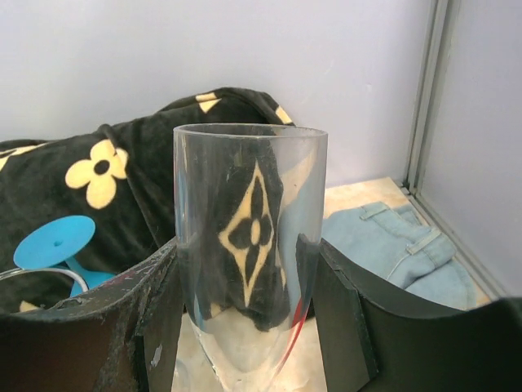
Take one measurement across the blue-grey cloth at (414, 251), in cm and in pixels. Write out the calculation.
Actual size ≈ 23.9 cm
Edges: (340, 210), (472, 283)
Size in the image = sqrt((472 - 340)^2 + (283 - 210)^2) = 151 px
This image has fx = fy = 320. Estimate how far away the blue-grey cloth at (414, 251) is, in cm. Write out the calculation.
Distance = focal length * actual size / size in the image = 320 * 23.9 / 151 = 50.6 cm
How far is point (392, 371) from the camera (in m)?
0.06
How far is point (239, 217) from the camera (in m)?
0.09
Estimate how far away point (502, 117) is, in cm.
45.9
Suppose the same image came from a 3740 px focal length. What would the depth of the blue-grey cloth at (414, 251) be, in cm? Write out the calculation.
Distance = focal length * actual size / size in the image = 3740 * 23.9 / 151 = 592.0 cm
